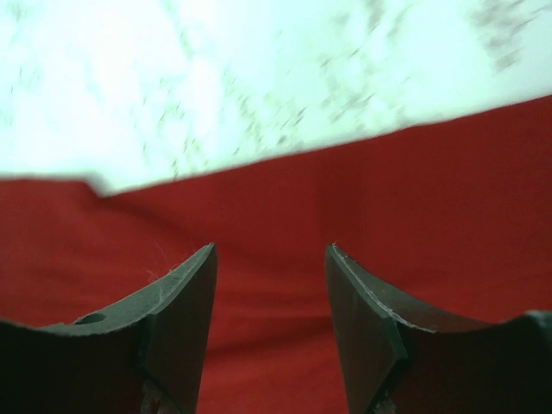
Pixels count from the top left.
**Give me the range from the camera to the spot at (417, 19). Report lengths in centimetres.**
22.8

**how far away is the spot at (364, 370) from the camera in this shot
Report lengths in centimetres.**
8.6

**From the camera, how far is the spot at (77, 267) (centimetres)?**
29.1

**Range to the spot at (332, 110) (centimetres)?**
24.2

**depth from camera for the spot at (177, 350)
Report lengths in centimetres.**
8.9

